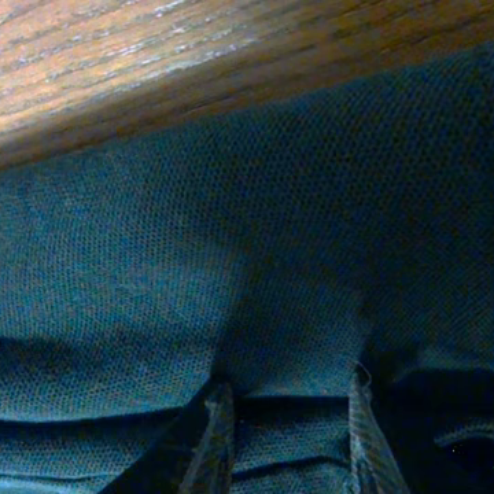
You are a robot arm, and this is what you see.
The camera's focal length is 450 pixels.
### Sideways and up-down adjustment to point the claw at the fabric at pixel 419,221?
22 millimeters right, then 44 millimeters up

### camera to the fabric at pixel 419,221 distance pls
About 75 millimeters

